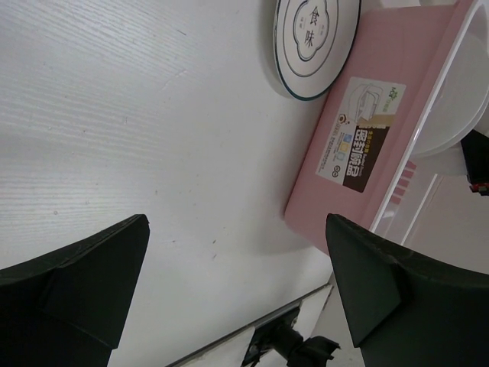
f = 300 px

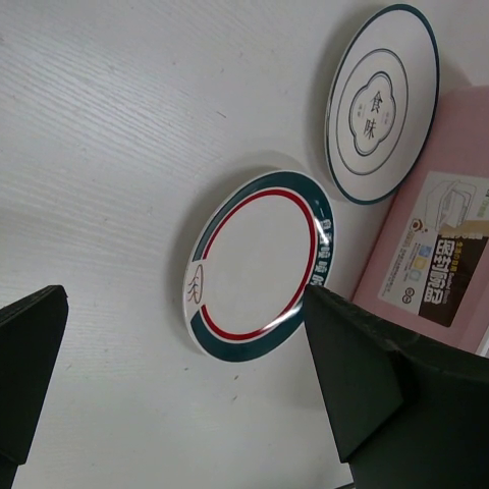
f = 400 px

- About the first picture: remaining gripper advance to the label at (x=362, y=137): 229 millimeters
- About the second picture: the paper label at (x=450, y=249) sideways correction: right 258 millimeters
